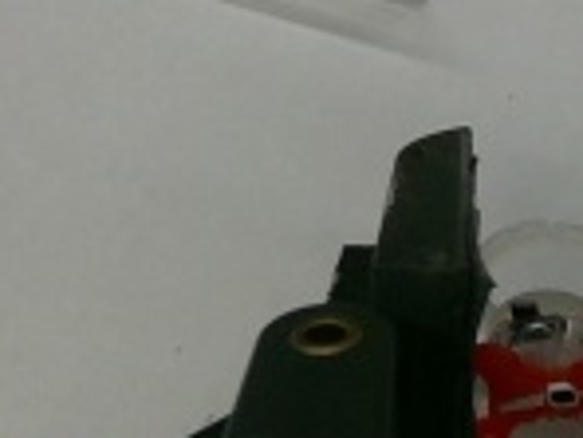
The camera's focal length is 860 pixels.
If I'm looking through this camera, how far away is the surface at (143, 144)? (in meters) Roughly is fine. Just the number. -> 0.17
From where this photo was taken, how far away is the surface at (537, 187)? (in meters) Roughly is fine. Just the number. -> 0.15
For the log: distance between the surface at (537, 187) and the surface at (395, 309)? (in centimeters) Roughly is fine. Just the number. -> 8
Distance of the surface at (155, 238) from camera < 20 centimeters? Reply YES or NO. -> YES
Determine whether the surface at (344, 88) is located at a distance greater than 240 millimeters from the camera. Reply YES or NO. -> NO
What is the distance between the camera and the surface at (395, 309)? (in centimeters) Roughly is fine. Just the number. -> 7
